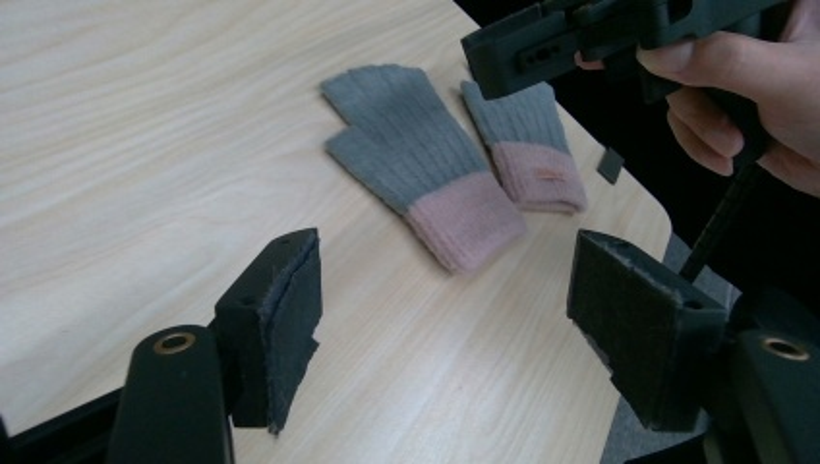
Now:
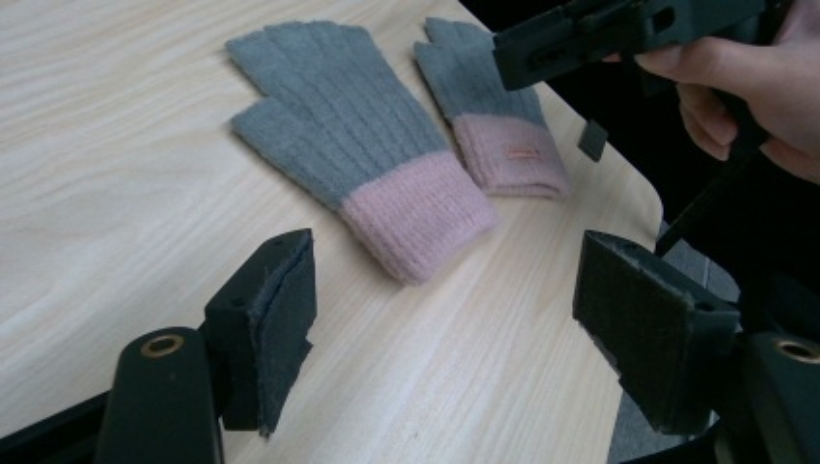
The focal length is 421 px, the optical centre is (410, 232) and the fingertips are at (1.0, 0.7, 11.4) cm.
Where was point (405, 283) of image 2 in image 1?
[454, 272]
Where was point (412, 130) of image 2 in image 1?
[460, 154]
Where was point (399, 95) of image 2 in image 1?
[449, 125]
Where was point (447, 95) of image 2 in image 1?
[487, 125]
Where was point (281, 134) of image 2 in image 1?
[361, 154]
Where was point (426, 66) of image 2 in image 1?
[470, 101]
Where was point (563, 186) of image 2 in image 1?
[582, 204]
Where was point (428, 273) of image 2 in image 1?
[473, 265]
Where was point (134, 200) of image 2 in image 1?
[260, 199]
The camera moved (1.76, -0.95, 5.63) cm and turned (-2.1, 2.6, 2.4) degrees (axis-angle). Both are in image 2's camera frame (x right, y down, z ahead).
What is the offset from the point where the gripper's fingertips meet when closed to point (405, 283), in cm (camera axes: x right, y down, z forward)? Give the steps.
In image 1: (454, 272)
Lens distortion: small
Without the rotation = (454, 272) rotated by (2.1, -2.6, -2.4) degrees = (436, 255)
Disparity in x = 436 − 405 = 31 px
Pixels from centre = 436 − 410 = 26 px
Depth = (focal length × move right − pixels from centre × move ahead) ÷ disparity = (421 × 1.76 − 26 × 5.63) ÷ 31 = (740.96 − 146.38) ÷ 31 = 594.58 ÷ 31 = 19.2 cm
Right of the camera = (x − centre x) × depth ÷ focal length = (405 − 410) × 19.2 ÷ 421 = -0.2 cm
Down from the camera = (y − centre y) × depth ÷ focal length = (283 − 232) × 19.2 ÷ 421 = 2.3 cm
Offset = (right, down, depth) − fingertips = (-0.2, 2.3, 19.2) − (1.0, 0.7, 11.4) = (-1.2, 1.6, 7.8) cm
Between the fingers? no
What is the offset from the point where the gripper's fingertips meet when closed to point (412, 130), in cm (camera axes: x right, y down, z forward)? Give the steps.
In image 1: (460, 154)
Lens distortion: small
Without the rotation = (460, 154) rotated by (2.1, -2.6, -2.4) degrees = (437, 137)
Disparity in x = 437 − 412 = 25 px
Pixels from centre = 437 − 410 = 27 px
Depth = (focal length × move right − pixels from centre × move ahead) ÷ disparity = (421 × 1.76 − 27 × 5.63) ÷ 25 = (740.96 − 152.01) ÷ 25 = 588.95 ÷ 25 = 23.6 cm
Right of the camera = (x − centre x) × depth ÷ focal length = (412 − 410) × 23.6 ÷ 421 = 0.1 cm
Down from the camera = (y − centre y) × depth ÷ focal length = (130 − 232) × 23.6 ÷ 421 = -5.7 cm
Offset = (right, down, depth) − fingertips = (0.1, -5.7, 23.6) − (1.0, 0.7, 11.4) = (-0.9, -6.4, 12.2) cm
Between the fingers? no
